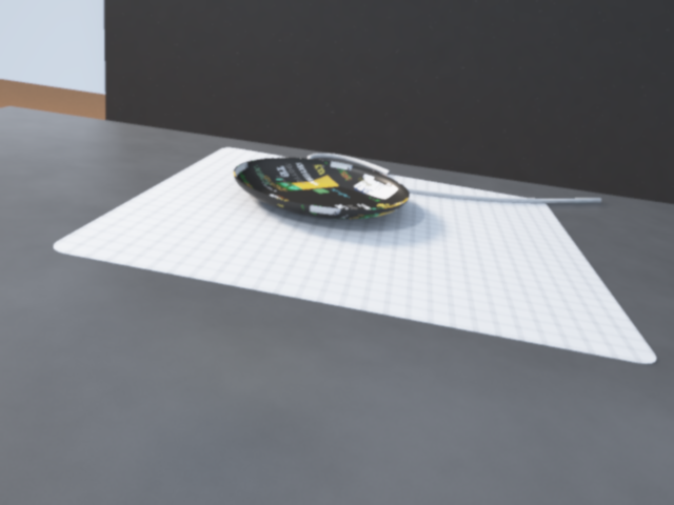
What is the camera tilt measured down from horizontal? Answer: 22°
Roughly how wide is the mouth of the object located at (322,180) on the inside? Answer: 155 millimeters
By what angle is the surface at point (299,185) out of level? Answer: 1°
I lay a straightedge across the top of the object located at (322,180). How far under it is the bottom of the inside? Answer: 17 millimeters
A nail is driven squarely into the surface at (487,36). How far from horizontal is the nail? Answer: 0°
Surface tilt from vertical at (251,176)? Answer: 59°
